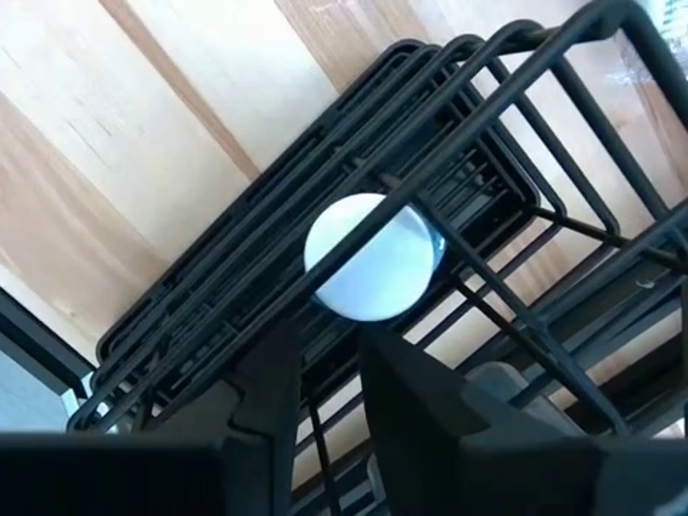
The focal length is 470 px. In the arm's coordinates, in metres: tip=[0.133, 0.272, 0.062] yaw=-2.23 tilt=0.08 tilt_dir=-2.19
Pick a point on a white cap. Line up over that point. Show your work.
White cap: pixel (379, 284)
Where the gripper would land: (298, 240)
Offset right in the image ≈ 0.007 m
Offset up in the image ≈ 0.017 m (measured parallel to the ground, though from here the point appears below the landing spot)
Image right, in the arm's axes = (cos(yaw), sin(yaw)) = (cos(-2.23), sin(-2.23)) = (-0.612, -0.790)
Image up, in the arm's axes = (-sin(yaw), cos(yaw)) = (0.790, -0.612)
Move = offset right × image right + offset up × image up = 0.007 × (-0.612, -0.790) + 0.017 × (0.790, -0.612) = (0.009, -0.016) m
Goal = tip + move = (0.133, 0.272) + (0.009, -0.016) = (0.142, 0.256) m
Length of the move = √(0.009² + (-0.016)²) = 0.018 m
Lined up before the move (within 0.02 m)? 0.018 < 0.02, so yes
